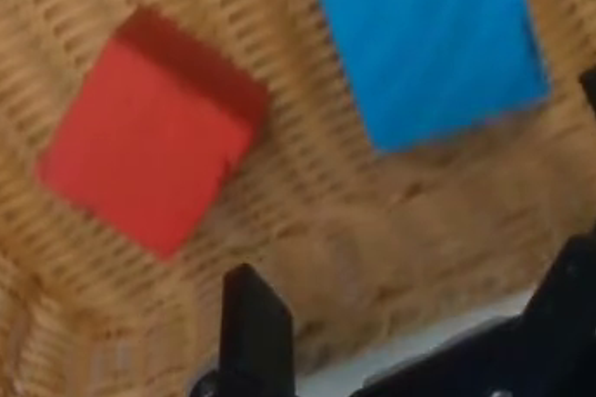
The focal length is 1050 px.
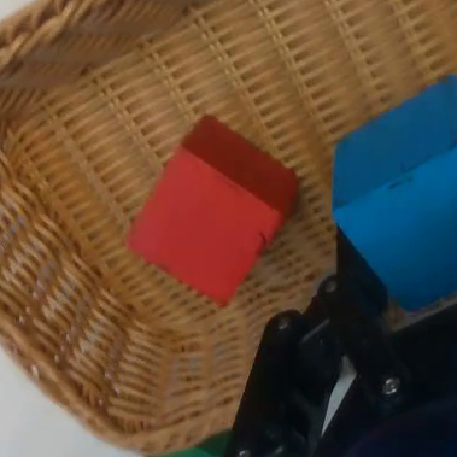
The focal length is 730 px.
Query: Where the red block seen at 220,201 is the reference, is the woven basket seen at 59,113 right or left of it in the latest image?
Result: left
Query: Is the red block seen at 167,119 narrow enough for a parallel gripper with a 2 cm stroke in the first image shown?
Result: nope
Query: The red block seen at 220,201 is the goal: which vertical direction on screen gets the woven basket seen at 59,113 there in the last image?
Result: down
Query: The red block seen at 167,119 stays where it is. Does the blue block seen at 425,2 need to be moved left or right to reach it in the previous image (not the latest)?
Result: left
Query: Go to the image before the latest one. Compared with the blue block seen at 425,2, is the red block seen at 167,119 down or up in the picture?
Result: down
